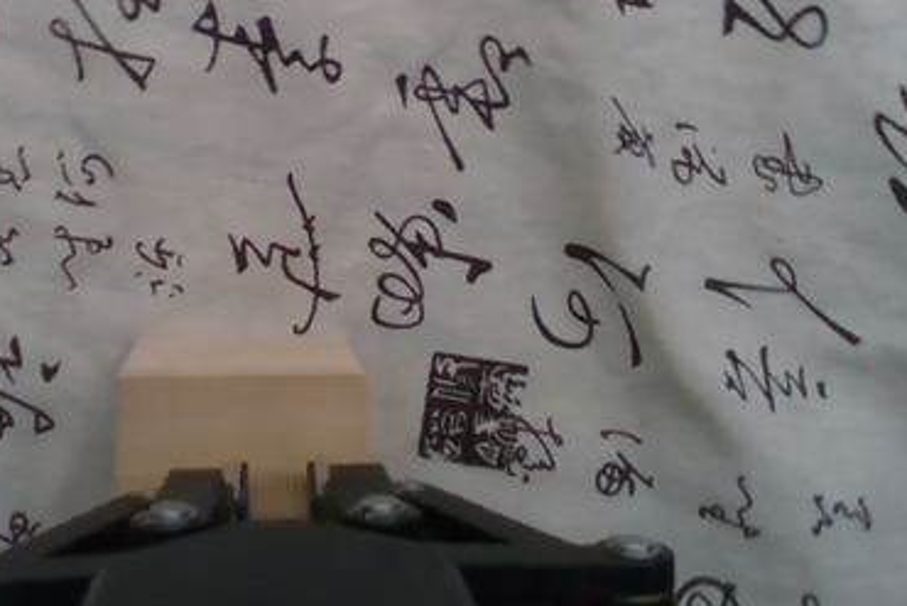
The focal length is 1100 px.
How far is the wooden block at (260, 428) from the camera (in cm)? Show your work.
Real size ≈ 5.9 cm
Edge pixels: (118, 428), (366, 428)
Size in pixels = 366 - 118 = 248 px
Depth = focal length × real size / size in pixels = 1100 × 5.9 / 248 = 26.2 cm
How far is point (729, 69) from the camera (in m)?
0.327
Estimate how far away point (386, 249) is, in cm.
32.4
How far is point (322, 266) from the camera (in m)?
0.323
